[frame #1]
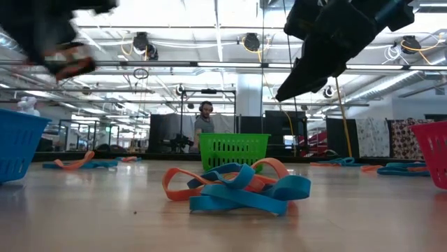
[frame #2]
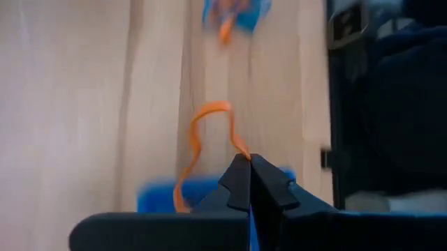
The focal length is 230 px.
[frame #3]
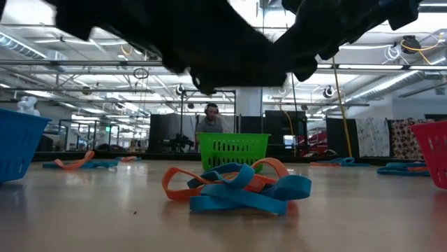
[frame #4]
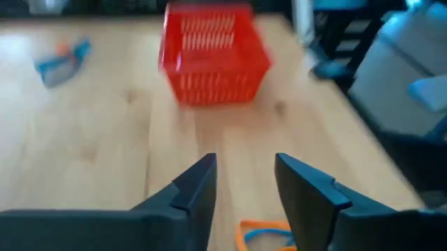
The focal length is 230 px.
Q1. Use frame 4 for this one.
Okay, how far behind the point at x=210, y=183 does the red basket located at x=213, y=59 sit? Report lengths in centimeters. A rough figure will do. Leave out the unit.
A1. 24

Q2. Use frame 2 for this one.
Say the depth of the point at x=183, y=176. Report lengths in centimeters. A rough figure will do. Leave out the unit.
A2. 19

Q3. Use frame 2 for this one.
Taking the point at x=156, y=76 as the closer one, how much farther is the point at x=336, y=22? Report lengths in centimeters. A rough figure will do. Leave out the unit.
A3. 8

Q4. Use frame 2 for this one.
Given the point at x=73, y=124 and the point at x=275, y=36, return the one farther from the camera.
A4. point at x=275, y=36

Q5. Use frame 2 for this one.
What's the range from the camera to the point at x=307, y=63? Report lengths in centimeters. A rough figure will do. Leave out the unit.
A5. 27

